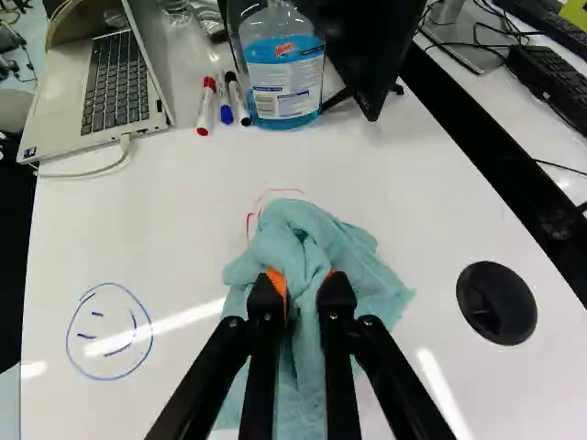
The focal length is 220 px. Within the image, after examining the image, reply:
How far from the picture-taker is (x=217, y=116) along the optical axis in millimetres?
349

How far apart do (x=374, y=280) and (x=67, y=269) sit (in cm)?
34.2

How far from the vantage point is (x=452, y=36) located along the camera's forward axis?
1.389 ft

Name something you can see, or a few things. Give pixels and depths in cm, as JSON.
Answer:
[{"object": "laptop", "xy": [115, 82], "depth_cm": 36.2}, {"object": "white table", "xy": [198, 221], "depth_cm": 27.7}, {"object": "green towel", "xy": [357, 266], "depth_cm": 17.4}, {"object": "round black disc", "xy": [495, 302], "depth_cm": 24.0}]

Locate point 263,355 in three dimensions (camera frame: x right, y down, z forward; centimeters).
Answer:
(-1.8, 6.1, 10.5)

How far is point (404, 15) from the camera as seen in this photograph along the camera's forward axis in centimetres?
19.1

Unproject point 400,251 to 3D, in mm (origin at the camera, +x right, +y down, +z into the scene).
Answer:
(119, 28, 264)

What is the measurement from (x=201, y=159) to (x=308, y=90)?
0.178 metres

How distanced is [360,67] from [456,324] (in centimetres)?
31.9

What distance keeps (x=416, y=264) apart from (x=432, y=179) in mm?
130

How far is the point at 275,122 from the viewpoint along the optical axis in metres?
0.324

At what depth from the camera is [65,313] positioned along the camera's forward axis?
9.11 inches

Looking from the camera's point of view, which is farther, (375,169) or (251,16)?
(375,169)

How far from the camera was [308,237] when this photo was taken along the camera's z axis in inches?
5.58

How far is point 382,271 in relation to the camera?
0.187 meters

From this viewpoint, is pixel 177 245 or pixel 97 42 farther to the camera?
pixel 97 42

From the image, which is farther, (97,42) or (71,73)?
(97,42)

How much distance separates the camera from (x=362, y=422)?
0.654 feet
